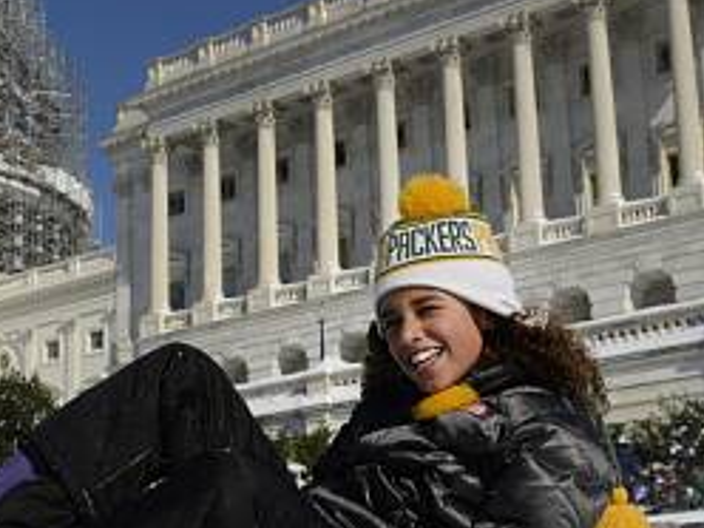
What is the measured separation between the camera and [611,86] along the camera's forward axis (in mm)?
45127

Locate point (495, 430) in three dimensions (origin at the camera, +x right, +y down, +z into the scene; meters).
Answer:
(0.36, 0.43, 4.30)

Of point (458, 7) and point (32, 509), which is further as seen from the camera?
point (458, 7)

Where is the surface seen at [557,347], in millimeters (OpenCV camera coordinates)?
(555, 229, 4606)

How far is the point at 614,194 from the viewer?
43011 mm

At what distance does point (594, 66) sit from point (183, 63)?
15.5 m

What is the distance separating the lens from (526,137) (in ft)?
149

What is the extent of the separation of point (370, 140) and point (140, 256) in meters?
9.51

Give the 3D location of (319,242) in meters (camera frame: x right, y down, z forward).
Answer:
(-0.99, -0.64, 49.45)

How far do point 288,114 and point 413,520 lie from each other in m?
47.8

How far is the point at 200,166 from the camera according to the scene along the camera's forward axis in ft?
178

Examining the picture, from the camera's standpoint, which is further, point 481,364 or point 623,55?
point 623,55

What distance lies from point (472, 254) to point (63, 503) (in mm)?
1326

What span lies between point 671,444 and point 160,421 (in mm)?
22713

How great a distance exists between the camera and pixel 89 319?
63143 millimetres

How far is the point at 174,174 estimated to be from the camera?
54859 mm

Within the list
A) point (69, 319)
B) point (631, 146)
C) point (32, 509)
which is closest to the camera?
point (32, 509)

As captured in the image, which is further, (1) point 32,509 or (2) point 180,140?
(2) point 180,140

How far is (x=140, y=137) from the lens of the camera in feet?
184

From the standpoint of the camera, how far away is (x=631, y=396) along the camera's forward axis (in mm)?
33875

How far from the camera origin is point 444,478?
440cm

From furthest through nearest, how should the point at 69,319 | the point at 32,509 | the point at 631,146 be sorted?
the point at 69,319 > the point at 631,146 > the point at 32,509

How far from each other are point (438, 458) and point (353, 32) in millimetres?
45735
